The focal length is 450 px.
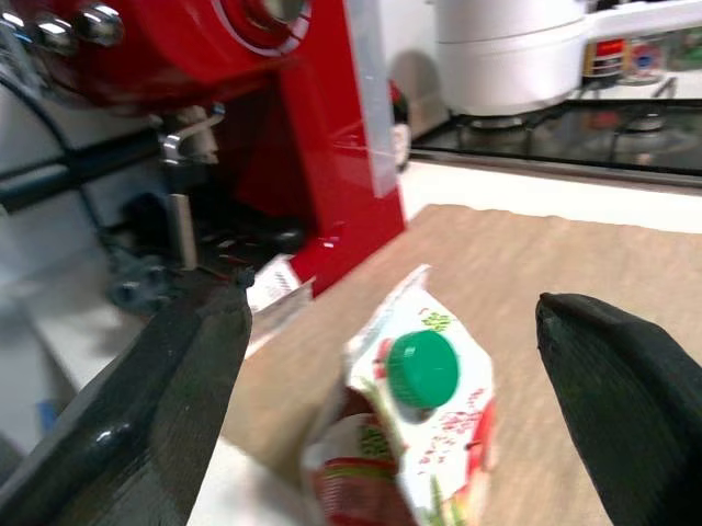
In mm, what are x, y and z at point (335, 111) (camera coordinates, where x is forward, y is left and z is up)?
(352, 16, 122)

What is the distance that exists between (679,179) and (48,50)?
0.526 m

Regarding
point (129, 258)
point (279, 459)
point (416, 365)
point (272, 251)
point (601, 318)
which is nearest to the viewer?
point (601, 318)

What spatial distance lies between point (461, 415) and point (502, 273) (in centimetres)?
21.0

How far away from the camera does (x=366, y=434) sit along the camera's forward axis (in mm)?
174

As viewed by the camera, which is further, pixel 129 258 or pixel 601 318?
pixel 129 258

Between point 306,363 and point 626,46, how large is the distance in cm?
77.7

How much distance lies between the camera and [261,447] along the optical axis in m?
0.267

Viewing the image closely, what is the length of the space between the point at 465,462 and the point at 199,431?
142 millimetres

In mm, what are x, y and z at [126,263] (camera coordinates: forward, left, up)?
(320, 165, 1)

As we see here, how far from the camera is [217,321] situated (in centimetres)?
8.0

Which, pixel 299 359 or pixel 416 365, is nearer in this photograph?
pixel 416 365

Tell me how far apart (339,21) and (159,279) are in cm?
23.3

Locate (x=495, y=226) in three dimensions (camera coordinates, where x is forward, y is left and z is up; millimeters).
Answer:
(437, -137, 38)

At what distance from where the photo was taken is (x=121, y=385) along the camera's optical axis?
2.40 inches

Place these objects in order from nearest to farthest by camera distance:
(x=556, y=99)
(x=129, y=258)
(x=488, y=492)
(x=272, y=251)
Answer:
1. (x=488, y=492)
2. (x=129, y=258)
3. (x=272, y=251)
4. (x=556, y=99)

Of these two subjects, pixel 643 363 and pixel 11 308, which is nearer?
pixel 643 363

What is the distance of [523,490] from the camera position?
0.704ft

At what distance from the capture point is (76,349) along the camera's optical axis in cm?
40.2

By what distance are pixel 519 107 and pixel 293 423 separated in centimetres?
50.4

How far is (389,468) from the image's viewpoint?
0.172 meters

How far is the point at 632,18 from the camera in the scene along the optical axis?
55.8 centimetres

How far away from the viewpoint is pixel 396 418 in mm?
161
